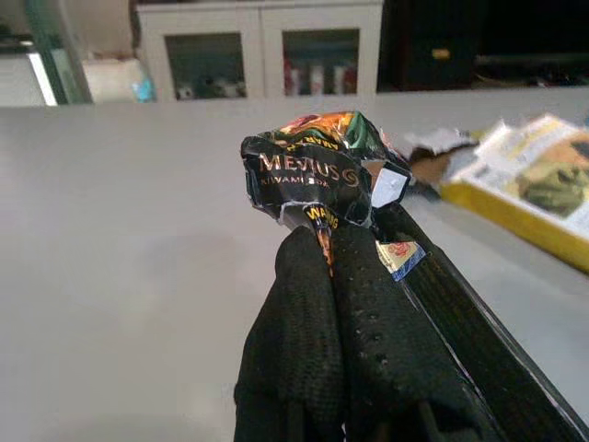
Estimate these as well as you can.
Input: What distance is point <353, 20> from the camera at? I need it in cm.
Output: 106 centimeters
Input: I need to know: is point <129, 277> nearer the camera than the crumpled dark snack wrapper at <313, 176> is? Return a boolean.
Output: False
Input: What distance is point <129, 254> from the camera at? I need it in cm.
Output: 27 centimeters
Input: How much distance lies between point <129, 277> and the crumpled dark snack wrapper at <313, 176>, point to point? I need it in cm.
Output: 19 centimeters
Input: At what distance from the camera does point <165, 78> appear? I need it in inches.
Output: 43 inches
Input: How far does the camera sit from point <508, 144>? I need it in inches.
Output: 12 inches
